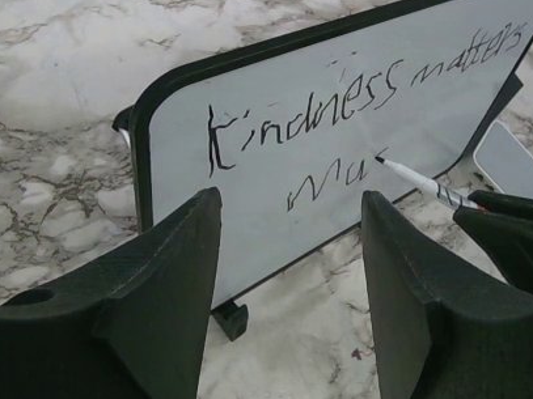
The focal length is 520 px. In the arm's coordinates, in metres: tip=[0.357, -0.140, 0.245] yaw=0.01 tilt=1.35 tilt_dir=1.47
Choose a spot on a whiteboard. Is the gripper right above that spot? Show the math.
Whiteboard: at (278, 123)
Spot straight below the gripper: (143, 301)
Offset right in the picture ≈ 0.018 m
Offset up in the picture ≈ 0.055 m
Picture right, in the arm's axes = (cos(yaw), sin(yaw)) = (cos(0.01), sin(0.01)) = (1.000, 0.010)
Picture up, in the arm's axes = (-sin(yaw), cos(yaw)) = (-0.010, 1.000)
Move = offset right × picture right + offset up × picture up = 0.018 × (1.000, 0.010) + 0.055 × (-0.010, 1.000) = (0.017, 0.055) m
Goal = tip + move = (0.357, -0.140) + (0.017, 0.055) = (0.374, -0.085) m
Distance to move = √(0.017² + 0.055²) = 0.058 m
Lined up (within 0.02 m)? 0.058 ≥ 0.02, so no
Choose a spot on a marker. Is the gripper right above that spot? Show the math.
Marker: at (427, 186)
Spot straight below the gripper: (143, 301)
Offset right in the picture ≈ 0.139 m
Offset up in the picture ≈ 0.063 m
Picture right, in the arm's axes = (cos(yaw), sin(yaw)) = (cos(0.01), sin(0.01)) = (1.000, 0.010)
Picture up, in the arm's axes = (-sin(yaw), cos(yaw)) = (-0.010, 1.000)
Move = offset right × picture right + offset up × picture up = 0.139 × (1.000, 0.010) + 0.063 × (-0.010, 1.000) = (0.138, 0.064) m
Goal = tip + move = (0.357, -0.140) + (0.138, 0.064) = (0.495, -0.076) m
Distance to move = √(0.138² + 0.064²) = 0.152 m
Lined up (within 0.02 m)? 0.152 ≥ 0.02, so no
